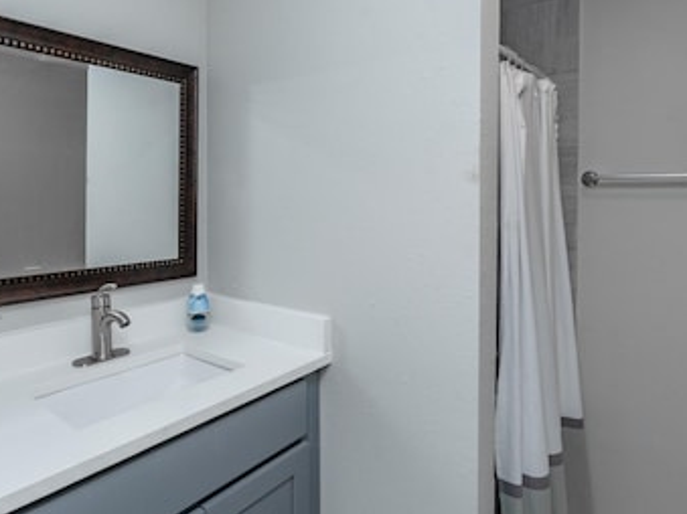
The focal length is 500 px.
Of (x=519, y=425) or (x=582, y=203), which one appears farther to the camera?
(x=582, y=203)

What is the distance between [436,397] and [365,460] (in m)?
0.30

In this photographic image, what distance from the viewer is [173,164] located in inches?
65.0

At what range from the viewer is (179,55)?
1649 mm

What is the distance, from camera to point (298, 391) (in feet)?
4.61

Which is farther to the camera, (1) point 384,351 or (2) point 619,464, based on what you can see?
(2) point 619,464

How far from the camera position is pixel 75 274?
1395mm

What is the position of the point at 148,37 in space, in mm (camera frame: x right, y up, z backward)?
(-652, 732, -1553)

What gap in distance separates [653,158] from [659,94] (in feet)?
0.76

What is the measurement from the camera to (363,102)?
4.43ft

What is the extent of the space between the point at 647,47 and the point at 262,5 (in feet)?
4.58

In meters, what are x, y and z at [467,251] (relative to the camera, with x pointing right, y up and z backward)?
(0.29, 0.02, -1.23)

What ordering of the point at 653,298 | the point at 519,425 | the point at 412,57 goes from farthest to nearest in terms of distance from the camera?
the point at 653,298
the point at 519,425
the point at 412,57

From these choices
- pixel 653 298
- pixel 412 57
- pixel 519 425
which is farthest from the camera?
pixel 653 298

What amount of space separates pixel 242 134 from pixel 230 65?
0.82ft

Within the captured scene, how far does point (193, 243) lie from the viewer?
1.73 m

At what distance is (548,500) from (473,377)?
0.56 meters

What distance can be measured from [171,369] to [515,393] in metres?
1.01

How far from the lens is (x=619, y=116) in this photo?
6.42ft

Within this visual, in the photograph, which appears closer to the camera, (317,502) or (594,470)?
(317,502)

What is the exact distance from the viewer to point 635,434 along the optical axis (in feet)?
6.60

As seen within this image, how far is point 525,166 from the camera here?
155cm

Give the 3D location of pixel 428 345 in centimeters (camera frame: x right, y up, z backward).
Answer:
(21, -22, -131)
